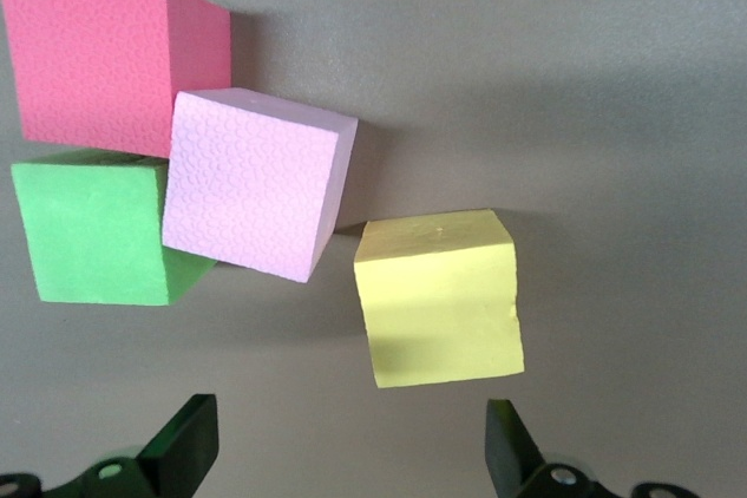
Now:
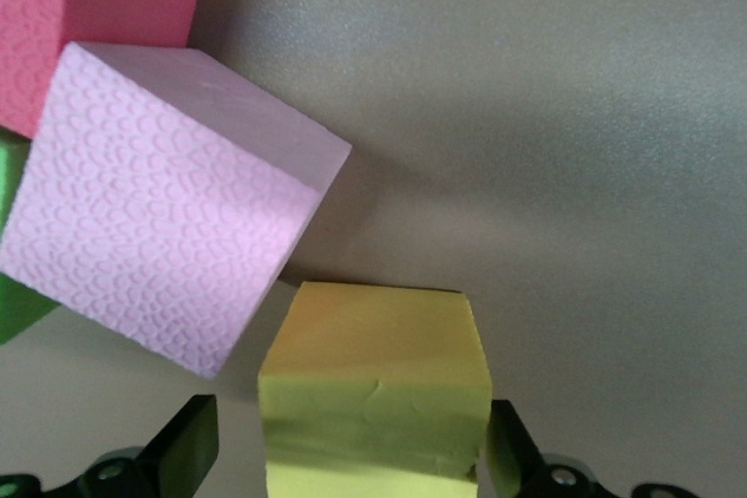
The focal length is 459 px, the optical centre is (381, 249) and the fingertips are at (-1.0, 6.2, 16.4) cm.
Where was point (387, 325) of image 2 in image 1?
[434, 230]
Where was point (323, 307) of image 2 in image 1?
[386, 230]
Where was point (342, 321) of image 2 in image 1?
[401, 233]
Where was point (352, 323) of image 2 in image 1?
[409, 233]
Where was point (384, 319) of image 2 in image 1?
[431, 228]
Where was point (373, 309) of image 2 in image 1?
[422, 225]
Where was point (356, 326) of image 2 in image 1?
[412, 234]
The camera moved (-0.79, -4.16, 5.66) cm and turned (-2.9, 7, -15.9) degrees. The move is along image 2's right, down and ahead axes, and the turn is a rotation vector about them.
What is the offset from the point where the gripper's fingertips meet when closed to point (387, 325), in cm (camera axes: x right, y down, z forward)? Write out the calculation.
Same point in image 1: (434, 230)
Lens distortion: small
Without the rotation = (434, 230) rotated by (2.9, -7, 15.9) degrees = (385, 215)
Shift in y = 215 − 325 = -110 px
Pixels from centre = 215 − 249 = -34 px
Depth = (focal length × move down − pixels from centre × move ahead) ÷ shift = (459 × (-4.16) − (-34) × 5.66) ÷ (-110) = (-1909.44 − (-192.44)) ÷ (-110) = -1717 ÷ (-110) = 15.6 cm
Right of the camera = (x − centre x) × depth ÷ focal length = (387 − 381) × 15.6 ÷ 459 = 0.2 cm
Down from the camera = (y − centre y) × depth ÷ focal length = (325 − 249) × 15.6 ÷ 459 = 2.6 cm
From the fingertips = (right, down, depth) − fingertips = (0.2, 2.6, 15.6) − (-1.0, 6.2, 16.4) = (1.2, -3.6, -0.8) cm
Between the fingers? no
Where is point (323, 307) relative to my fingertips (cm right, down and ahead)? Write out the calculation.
Same point in image 1: (386, 230)
Lens distortion: small
Without the rotation = (386, 230) rotated by (2.9, -7, 15.9) degrees = (339, 201)
Shift in y = 201 − 307 = -106 px
Pixels from centre = 201 − 249 = -48 px
Depth = (focal length × move down − pixels from centre × move ahead) ÷ shift = (459 × (-4.16) − (-48) × 5.66) ÷ (-106) = (-1909.44 − (-271.68)) ÷ (-106) = -1637.76 ÷ (-106) = 15.5 cm
Right of the camera = (x − centre x) × depth ÷ focal length = (323 − 381) × 15.5 ÷ 459 = -2.0 cm
Down from the camera = (y − centre y) × depth ÷ focal length = (307 − 249) × 15.5 ÷ 459 = 2.0 cm
From the fingertips = (right, down, depth) − fingertips = (-2.0, 2.0, 15.5) − (-1.0, 6.2, 16.4) = (-1.0, -4.2, -0.9) cm
Between the fingers? no
